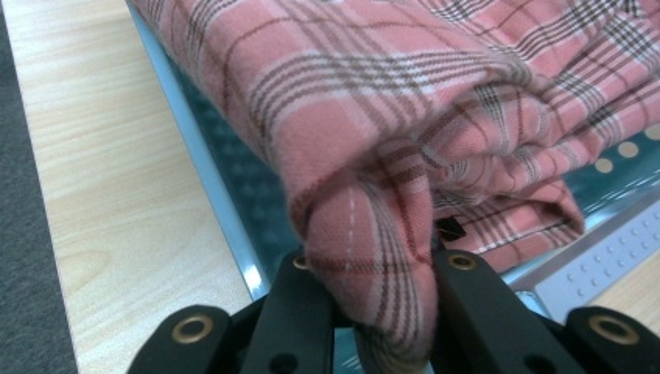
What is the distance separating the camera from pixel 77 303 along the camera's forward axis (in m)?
0.164

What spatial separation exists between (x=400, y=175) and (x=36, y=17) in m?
0.312

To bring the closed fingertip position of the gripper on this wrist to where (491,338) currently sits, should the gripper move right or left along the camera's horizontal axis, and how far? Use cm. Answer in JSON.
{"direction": "right", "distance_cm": 1.7}

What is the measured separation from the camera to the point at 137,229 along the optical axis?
7.20 inches

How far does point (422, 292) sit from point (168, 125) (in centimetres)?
19.8

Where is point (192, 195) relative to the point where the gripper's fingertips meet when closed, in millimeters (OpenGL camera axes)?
(-89, 3, -81)

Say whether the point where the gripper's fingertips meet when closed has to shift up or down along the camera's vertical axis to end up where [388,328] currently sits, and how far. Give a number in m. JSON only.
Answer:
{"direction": "down", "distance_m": 0.020}

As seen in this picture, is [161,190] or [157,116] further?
[157,116]

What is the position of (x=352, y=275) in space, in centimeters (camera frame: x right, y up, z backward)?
(0.4, -1.6, -6.3)

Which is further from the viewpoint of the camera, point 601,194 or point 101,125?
point 101,125

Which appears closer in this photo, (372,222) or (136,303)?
(372,222)

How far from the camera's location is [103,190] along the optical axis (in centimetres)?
19.1

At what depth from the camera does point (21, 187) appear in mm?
909

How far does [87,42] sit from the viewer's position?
0.239 metres

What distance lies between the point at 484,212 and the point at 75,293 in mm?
193

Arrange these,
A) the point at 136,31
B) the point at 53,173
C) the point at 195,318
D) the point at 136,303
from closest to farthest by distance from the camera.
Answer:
the point at 195,318 → the point at 136,303 → the point at 53,173 → the point at 136,31

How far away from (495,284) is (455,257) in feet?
0.040

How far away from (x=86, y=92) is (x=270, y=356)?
0.243 meters

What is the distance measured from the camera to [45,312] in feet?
2.700

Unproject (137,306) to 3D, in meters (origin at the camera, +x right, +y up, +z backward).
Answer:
(-0.095, -0.059, -0.166)

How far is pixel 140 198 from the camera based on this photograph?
0.191 meters

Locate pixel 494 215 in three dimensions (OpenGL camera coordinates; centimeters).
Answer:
(6.2, -1.1, -12.8)

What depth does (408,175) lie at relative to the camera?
0.073 meters

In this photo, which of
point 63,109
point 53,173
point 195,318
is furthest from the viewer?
point 63,109

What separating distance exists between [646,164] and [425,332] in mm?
181

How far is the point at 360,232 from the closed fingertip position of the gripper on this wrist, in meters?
0.051

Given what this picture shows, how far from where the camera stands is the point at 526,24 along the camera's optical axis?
0.547 feet
